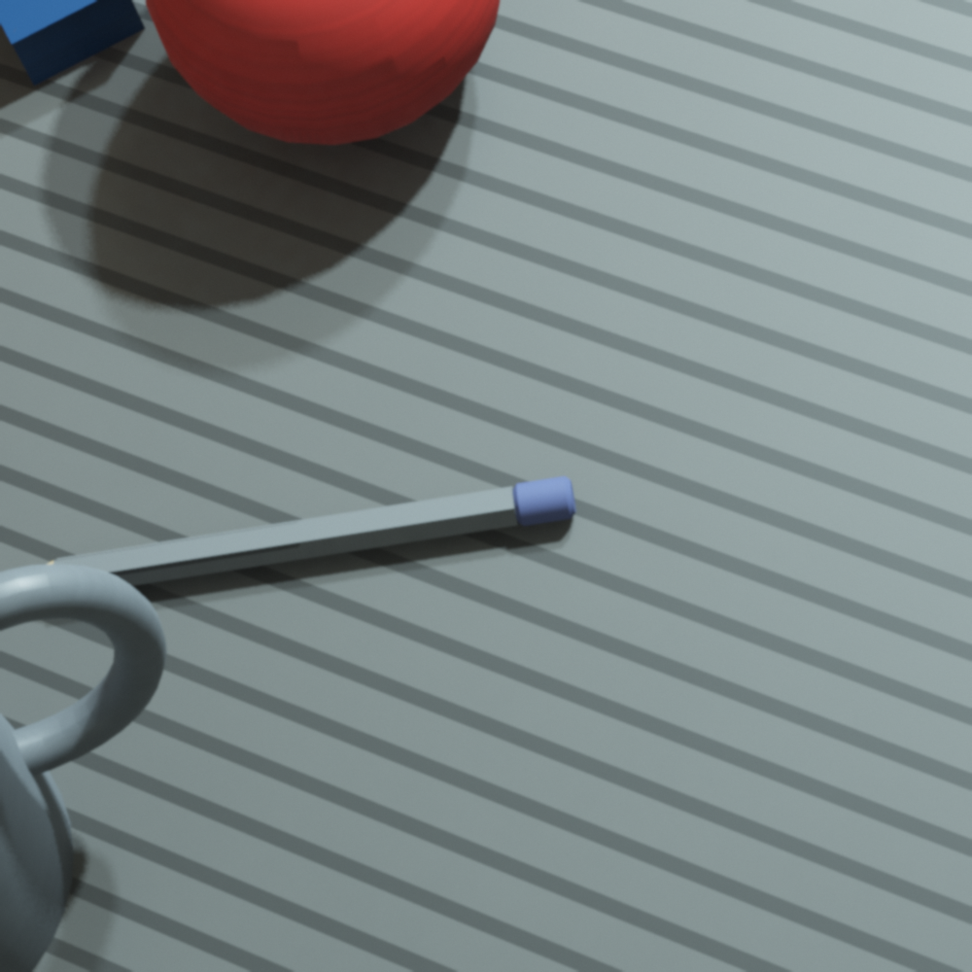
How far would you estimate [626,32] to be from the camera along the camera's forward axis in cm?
71.6

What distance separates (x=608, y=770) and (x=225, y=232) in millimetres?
150

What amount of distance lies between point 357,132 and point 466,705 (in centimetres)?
12.3

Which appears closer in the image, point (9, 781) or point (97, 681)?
point (9, 781)

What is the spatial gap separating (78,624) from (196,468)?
4.1cm

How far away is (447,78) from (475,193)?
33 millimetres

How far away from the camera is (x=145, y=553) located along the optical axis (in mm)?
675

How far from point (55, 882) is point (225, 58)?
0.170 m

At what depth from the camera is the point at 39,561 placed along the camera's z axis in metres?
0.687

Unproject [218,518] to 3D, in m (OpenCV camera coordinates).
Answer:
(-0.056, 0.007, 0.685)

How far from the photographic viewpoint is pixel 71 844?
66.0 centimetres

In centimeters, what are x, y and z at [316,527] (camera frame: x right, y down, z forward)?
(-3.5, 0.8, 67.1)

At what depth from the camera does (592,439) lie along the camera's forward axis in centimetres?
67.9

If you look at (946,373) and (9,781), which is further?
(946,373)

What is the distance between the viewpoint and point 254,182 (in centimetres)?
71.5

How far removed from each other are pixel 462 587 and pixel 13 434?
0.345ft

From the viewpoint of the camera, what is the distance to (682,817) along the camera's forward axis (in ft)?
2.114

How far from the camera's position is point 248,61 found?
26.26 inches

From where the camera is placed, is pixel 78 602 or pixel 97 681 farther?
pixel 97 681

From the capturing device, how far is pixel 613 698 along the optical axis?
0.656 metres

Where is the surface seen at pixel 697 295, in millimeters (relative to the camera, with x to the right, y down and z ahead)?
(44, -40, 689)
